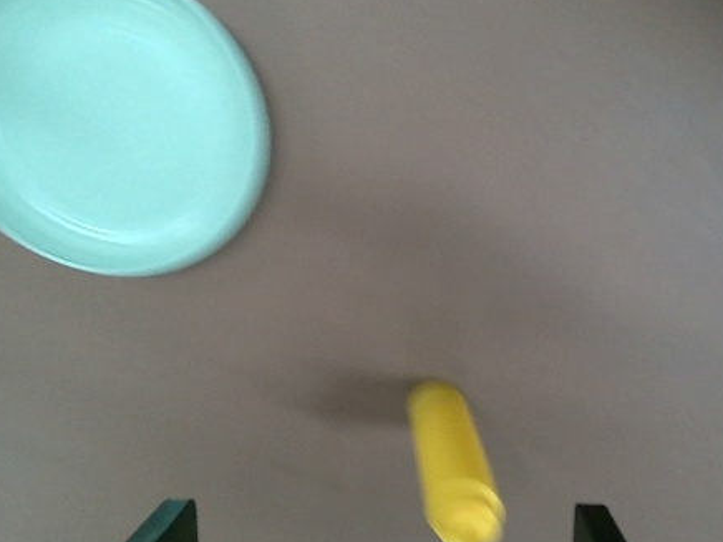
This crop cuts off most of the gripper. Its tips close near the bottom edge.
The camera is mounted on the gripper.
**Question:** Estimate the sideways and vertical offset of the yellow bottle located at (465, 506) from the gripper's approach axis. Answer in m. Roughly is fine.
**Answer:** 0.03 m to the right, 0.11 m down.

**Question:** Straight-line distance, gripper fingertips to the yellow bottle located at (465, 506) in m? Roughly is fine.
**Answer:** 0.26 m.

